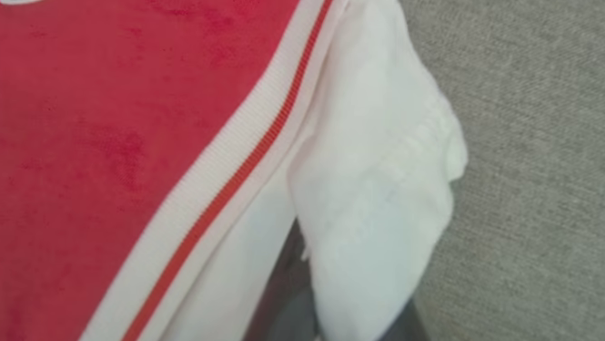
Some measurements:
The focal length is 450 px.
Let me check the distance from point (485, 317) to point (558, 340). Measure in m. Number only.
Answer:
0.019
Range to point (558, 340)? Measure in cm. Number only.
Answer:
11.1
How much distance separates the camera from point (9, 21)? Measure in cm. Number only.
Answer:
13.5
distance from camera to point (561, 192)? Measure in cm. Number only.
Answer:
11.7
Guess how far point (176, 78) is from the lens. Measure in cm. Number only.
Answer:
12.2
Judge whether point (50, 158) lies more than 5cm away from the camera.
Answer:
Yes.
